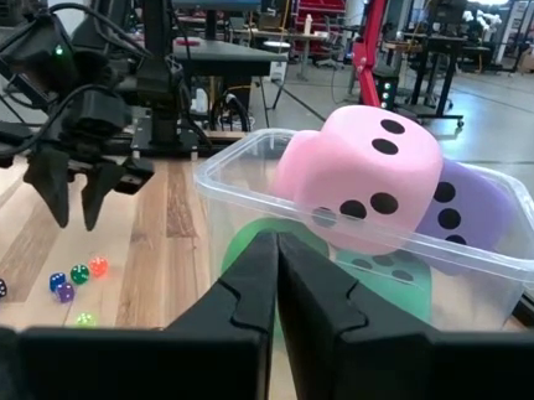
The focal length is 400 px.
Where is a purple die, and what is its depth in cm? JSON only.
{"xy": [468, 212], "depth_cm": 31.4}
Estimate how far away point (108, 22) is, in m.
0.496
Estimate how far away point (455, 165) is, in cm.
32.2
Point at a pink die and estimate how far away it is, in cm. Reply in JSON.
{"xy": [358, 175], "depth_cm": 25.2}
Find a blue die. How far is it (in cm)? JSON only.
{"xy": [58, 276], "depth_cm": 39.6}
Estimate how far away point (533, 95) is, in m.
5.426
